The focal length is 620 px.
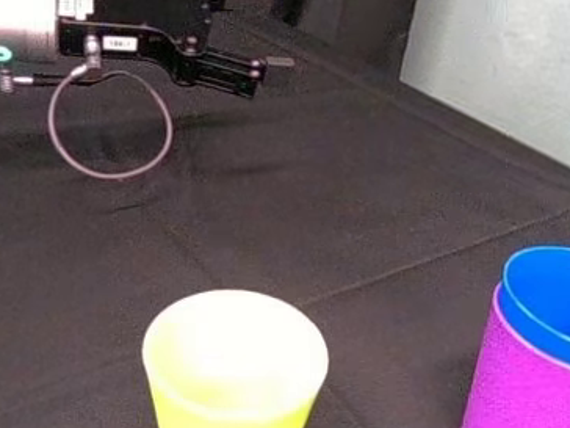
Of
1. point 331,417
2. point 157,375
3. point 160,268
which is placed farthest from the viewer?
point 160,268

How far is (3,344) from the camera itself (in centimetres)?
30.6

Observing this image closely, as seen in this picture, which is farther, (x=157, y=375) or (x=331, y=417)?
(x=331, y=417)

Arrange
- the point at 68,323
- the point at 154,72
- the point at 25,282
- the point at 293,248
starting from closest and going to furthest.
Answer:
the point at 68,323
the point at 25,282
the point at 293,248
the point at 154,72

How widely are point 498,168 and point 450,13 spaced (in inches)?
20.26

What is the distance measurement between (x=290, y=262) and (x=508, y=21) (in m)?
0.654

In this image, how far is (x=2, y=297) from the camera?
0.338 meters

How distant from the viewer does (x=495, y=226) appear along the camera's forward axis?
46.4cm

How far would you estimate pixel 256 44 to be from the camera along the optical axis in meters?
0.772

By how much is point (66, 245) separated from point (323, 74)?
40.5 cm

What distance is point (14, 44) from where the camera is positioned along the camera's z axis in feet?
1.217

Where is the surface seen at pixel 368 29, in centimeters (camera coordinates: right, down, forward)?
(11.5, -25.8, 92.0)

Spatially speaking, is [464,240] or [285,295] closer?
[285,295]

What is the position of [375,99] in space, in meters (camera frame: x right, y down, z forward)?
(0.089, -0.114, 0.655)

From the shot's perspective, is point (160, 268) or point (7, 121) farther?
point (7, 121)

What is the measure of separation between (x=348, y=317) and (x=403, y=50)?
23.89 inches

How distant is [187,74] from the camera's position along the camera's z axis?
40.0cm

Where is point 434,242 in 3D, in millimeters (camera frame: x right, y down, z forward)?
(102, 20, 439)

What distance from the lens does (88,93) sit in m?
0.597

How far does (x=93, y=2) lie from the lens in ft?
1.287

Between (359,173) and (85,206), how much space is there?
0.219 metres

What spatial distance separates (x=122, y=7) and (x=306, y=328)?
0.880 ft

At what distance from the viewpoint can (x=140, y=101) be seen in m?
0.595
